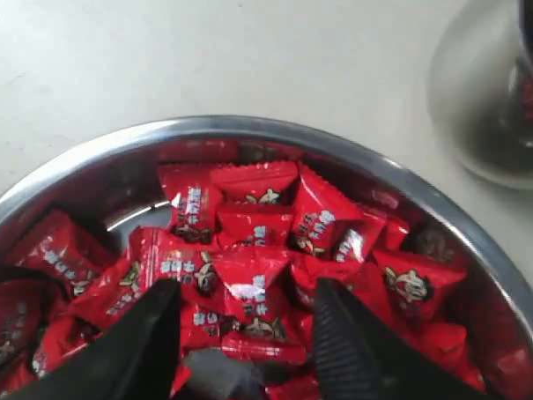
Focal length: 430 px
(1) tcp to the small steel cup near (484, 115) along the approach axis, how far
No need to be exact.
Solution: ~3 cm
(2) Which side of the fingers is the small steel cup near (484, 115) on, and how far over? No need to be exact.
Solution: right 7 cm
